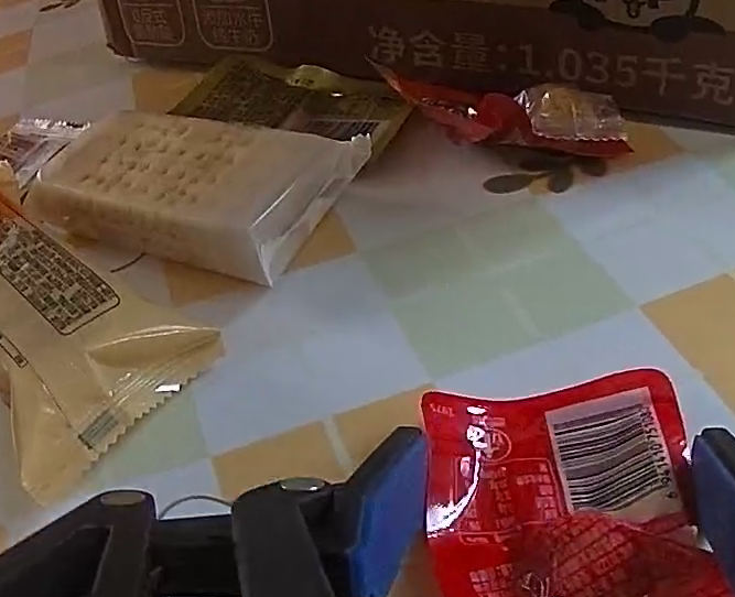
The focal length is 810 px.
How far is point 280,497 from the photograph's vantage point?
3.84 inches

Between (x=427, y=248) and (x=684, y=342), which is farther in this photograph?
(x=427, y=248)

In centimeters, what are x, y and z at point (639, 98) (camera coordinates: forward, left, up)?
(25.4, -8.8, 6.6)

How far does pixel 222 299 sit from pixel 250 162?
42mm

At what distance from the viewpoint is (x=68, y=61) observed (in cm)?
37.4

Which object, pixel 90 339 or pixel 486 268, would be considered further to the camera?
pixel 486 268

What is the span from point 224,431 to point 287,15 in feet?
0.564

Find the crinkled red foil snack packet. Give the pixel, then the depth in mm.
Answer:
(582, 517), 131 mm

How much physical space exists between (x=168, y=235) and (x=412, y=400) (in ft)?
0.299

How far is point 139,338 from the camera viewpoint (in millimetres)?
189

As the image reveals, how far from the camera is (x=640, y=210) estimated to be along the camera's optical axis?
22.7 centimetres

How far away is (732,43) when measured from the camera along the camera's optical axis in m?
0.227

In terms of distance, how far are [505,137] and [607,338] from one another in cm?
7.7

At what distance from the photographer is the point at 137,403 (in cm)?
19.0

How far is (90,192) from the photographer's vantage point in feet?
0.804

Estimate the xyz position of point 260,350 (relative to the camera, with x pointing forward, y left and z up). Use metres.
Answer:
(0.210, 0.028, -0.013)

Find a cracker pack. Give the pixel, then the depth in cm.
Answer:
(180, 192), 23.6 cm

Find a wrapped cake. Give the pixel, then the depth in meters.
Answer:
(36,318), 0.188 meters

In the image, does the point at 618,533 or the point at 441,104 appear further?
the point at 441,104

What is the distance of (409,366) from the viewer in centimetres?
19.8
